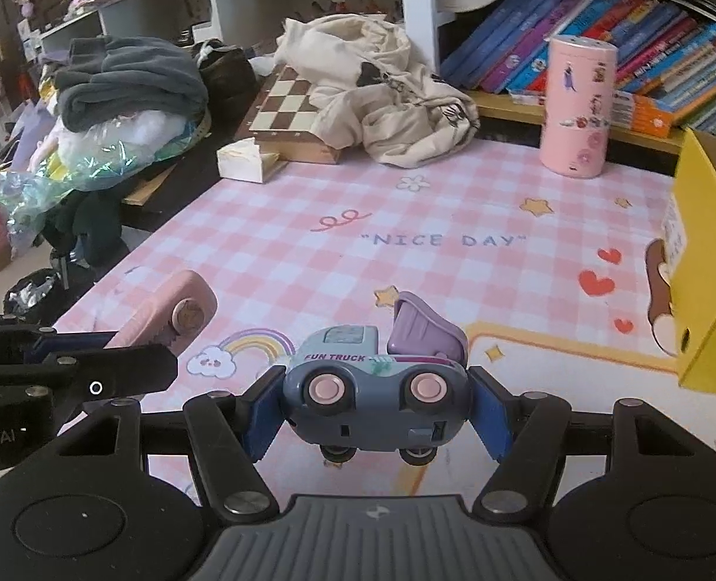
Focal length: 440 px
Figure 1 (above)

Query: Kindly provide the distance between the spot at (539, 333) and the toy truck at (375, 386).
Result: 23 centimetres
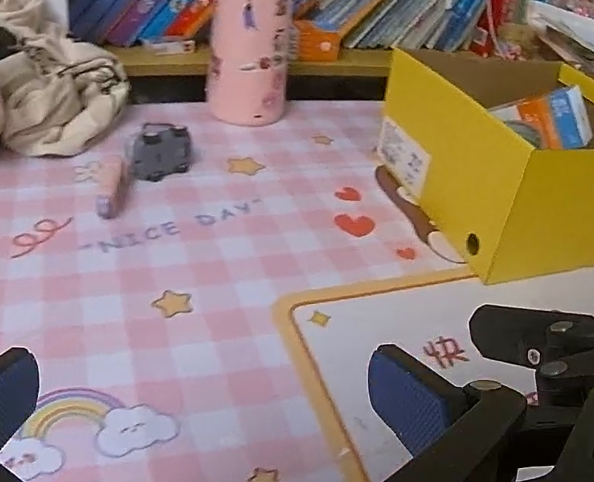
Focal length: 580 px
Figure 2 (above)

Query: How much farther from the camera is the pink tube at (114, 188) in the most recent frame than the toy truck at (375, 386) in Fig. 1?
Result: 32 centimetres
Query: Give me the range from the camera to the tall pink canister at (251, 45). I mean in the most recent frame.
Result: 56 centimetres
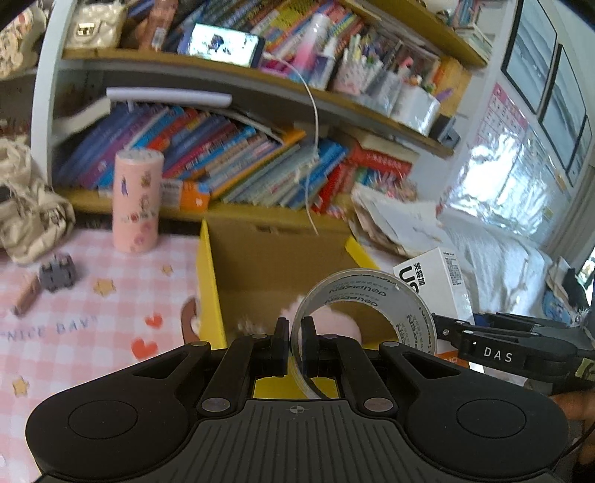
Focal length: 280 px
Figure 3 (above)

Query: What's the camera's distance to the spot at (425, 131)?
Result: 57 centimetres
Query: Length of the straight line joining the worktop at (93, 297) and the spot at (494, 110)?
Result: 153 centimetres
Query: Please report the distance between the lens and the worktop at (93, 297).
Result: 31 centimetres
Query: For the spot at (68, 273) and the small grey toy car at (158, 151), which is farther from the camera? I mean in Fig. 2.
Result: the small grey toy car at (158, 151)
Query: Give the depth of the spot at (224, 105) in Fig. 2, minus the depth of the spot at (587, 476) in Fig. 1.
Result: 39 centimetres
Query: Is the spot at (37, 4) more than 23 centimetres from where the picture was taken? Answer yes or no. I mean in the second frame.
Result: yes
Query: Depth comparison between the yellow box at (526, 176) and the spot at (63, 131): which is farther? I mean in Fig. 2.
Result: the spot at (63, 131)
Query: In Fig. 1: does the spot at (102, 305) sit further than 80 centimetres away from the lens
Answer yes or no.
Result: no
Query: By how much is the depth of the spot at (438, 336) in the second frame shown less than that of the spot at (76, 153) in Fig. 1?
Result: 7 centimetres
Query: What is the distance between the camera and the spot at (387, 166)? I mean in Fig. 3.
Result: 69 centimetres
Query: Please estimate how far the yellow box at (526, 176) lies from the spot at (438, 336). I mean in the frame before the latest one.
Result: 13 centimetres
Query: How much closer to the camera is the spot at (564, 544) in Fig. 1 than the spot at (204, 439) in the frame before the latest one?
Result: 25 centimetres
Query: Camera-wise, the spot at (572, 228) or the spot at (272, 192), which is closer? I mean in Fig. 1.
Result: the spot at (572, 228)
